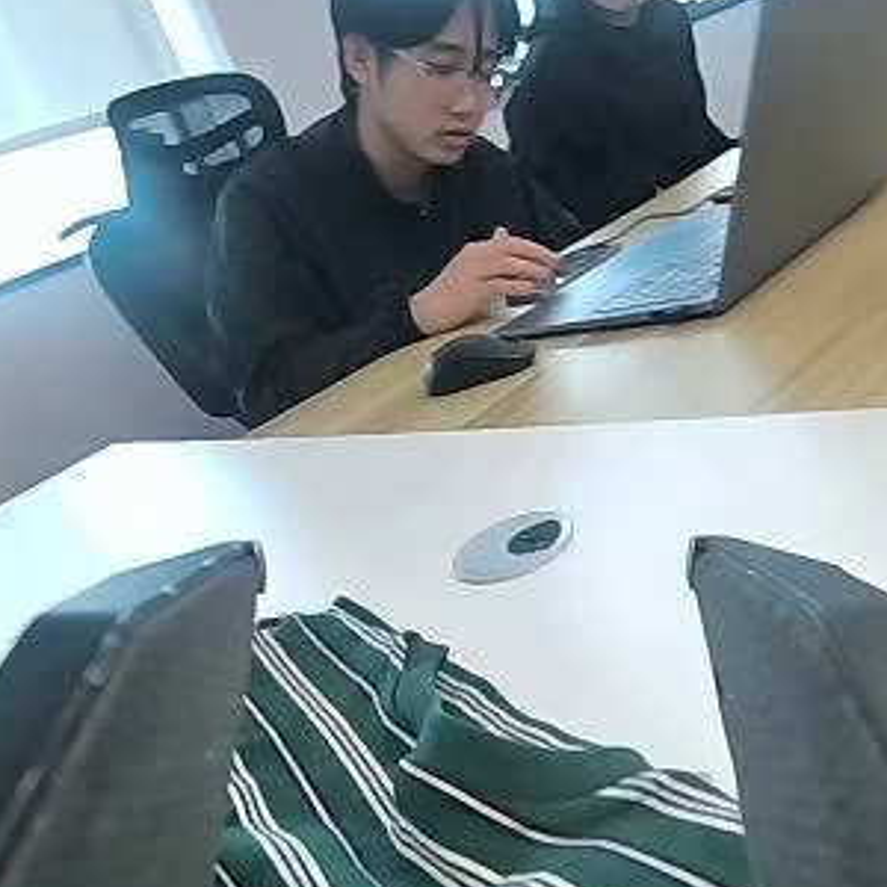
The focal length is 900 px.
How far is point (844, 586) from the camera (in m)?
0.078
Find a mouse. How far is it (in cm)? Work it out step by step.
Position in the image: (477, 359)
Opposite edges: (427, 375), (523, 343)
Span in pixels = √((523 - 427)² + (375 - 343)²) = 101 px
Real span ≈ 8.4 cm
Distance from the camera = focal length · real span / span in pixels = 900 · 8.4 / 101 = 74.9 cm
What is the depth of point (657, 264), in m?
0.850
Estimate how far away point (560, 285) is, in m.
0.983
